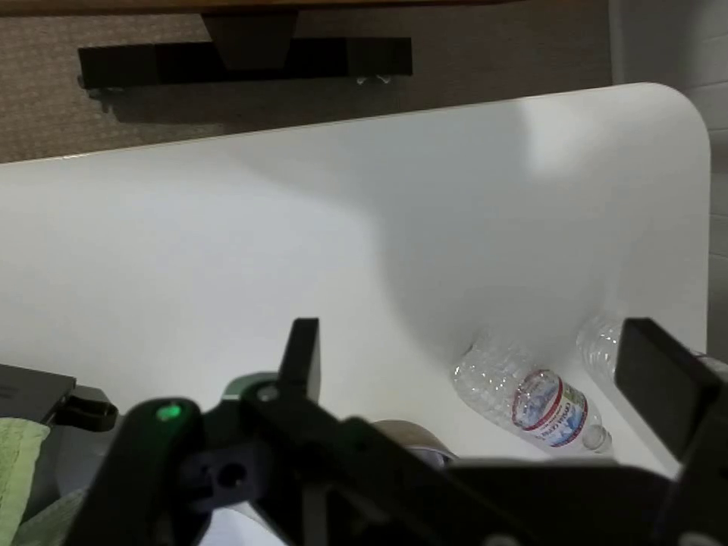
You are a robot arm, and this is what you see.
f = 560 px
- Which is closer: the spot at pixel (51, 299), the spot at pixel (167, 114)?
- the spot at pixel (51, 299)
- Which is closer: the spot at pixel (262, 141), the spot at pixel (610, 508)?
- the spot at pixel (610, 508)
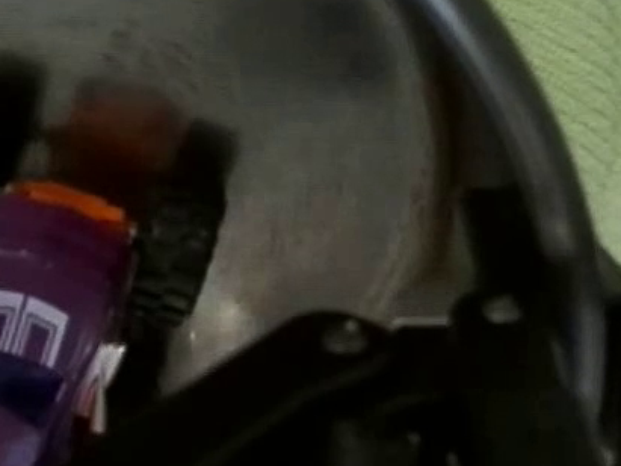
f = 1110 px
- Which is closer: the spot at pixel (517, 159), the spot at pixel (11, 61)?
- the spot at pixel (517, 159)
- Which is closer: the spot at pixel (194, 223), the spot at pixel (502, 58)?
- the spot at pixel (502, 58)
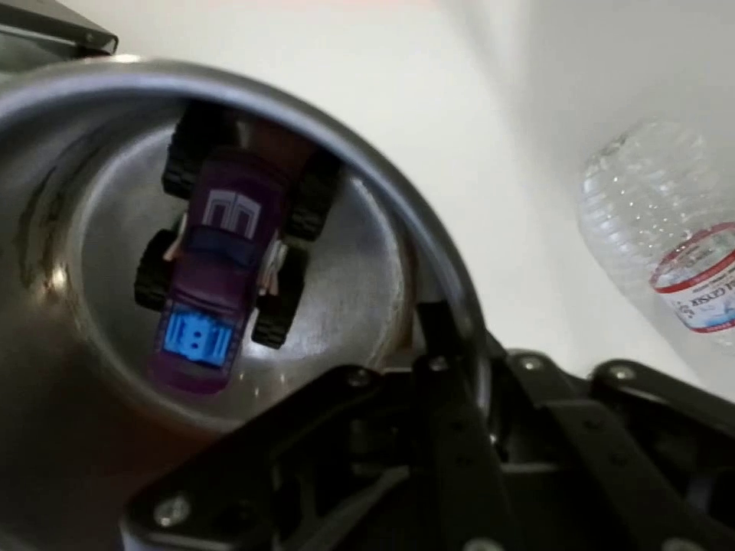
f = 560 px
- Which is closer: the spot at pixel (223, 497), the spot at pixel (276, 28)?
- the spot at pixel (223, 497)
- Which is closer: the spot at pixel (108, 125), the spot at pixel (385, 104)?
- the spot at pixel (108, 125)
